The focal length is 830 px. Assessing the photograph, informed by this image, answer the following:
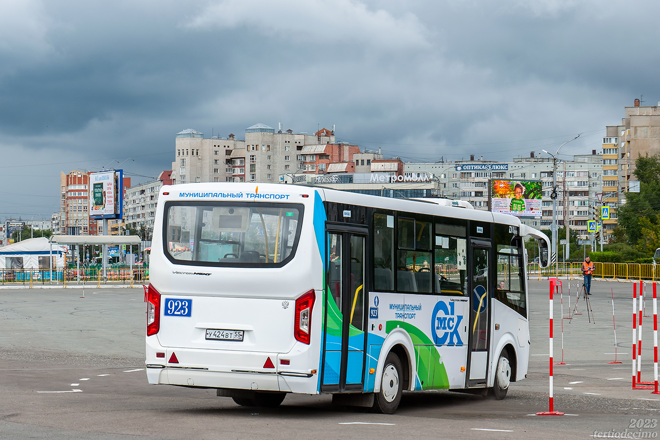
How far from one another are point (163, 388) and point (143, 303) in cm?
2368

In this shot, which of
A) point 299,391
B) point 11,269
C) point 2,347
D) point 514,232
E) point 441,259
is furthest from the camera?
point 11,269

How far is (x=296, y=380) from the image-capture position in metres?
8.90

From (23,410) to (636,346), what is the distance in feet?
30.3

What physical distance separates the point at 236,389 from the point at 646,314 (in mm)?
24513

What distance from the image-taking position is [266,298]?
9062 millimetres

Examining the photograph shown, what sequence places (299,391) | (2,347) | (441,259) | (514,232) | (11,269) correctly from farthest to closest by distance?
1. (11,269)
2. (2,347)
3. (514,232)
4. (441,259)
5. (299,391)

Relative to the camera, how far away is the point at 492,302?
41.9 feet

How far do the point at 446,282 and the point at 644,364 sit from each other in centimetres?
797

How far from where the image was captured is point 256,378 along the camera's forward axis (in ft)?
29.5

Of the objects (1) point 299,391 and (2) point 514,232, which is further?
(2) point 514,232

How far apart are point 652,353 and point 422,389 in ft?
35.9

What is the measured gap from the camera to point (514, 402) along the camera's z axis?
12.4m

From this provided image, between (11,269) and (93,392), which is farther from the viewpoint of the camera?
(11,269)

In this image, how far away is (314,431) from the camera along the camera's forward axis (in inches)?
327

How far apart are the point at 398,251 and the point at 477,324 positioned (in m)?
2.53

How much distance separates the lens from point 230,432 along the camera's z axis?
8.07 metres

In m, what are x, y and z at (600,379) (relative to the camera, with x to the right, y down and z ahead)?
(4.86, 2.87, 14.95)

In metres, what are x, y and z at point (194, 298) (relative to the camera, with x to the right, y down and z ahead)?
(-1.52, 0.88, 9.34)

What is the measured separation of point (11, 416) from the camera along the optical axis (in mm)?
8835

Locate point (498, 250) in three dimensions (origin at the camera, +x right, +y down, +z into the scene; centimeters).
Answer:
(266, 49, 1306)

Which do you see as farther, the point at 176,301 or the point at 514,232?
the point at 514,232

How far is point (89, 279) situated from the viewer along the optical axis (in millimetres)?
66436
